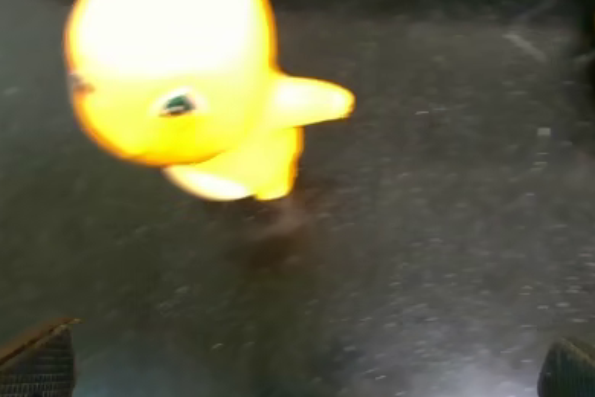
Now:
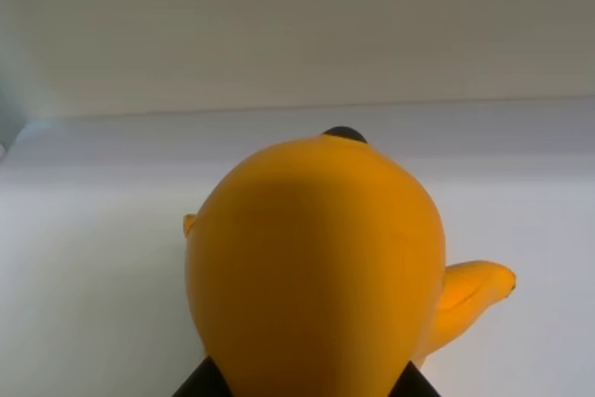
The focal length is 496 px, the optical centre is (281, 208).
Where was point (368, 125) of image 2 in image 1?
out of view
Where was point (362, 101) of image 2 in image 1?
out of view
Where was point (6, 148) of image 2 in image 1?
out of view
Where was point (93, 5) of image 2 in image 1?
out of view
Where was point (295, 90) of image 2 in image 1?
out of view
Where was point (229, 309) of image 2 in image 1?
moved
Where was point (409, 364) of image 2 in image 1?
on the gripper
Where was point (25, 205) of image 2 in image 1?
out of view
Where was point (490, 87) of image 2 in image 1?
out of view
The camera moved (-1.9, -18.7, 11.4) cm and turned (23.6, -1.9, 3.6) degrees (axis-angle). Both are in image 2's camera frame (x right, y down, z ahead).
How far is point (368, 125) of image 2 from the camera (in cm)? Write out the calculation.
In image 1: out of view, so can't triangulate
Depth ≈ 28.3 cm
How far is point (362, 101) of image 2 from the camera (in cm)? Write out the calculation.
In image 1: out of view, so can't triangulate
Depth ≈ 29.5 cm
